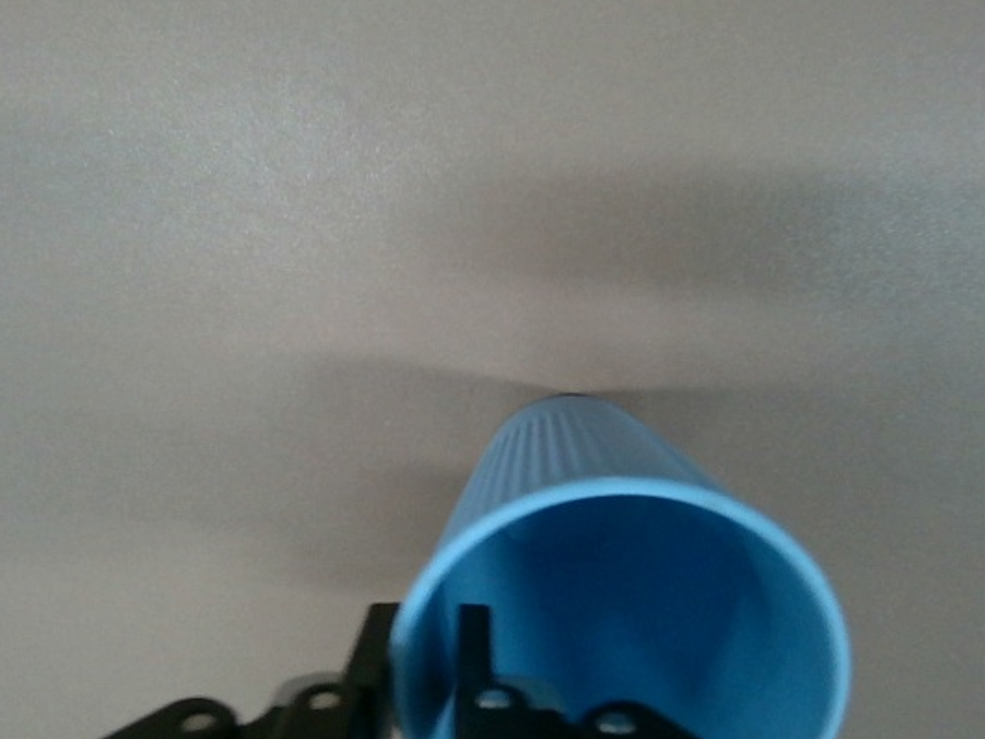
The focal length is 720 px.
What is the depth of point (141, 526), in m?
0.241
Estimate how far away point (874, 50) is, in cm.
19.1
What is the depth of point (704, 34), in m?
0.192
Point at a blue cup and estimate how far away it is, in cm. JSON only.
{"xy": [634, 582], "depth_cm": 20.7}
